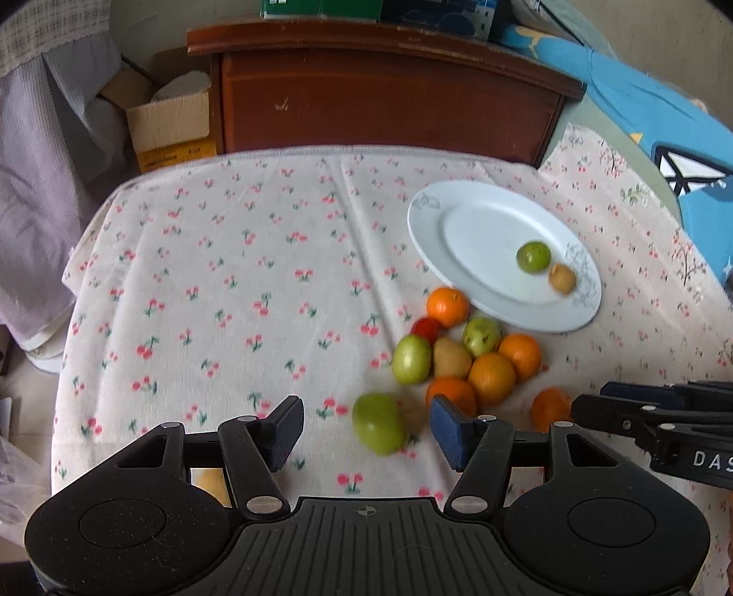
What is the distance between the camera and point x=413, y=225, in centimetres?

approximately 30.0 centimetres

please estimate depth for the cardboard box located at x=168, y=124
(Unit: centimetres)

approximately 39.1 centimetres

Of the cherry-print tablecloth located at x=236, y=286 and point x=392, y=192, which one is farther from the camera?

point x=392, y=192

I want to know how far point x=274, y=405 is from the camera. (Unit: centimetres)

approximately 19.2 centimetres

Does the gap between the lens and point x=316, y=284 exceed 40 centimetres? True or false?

false

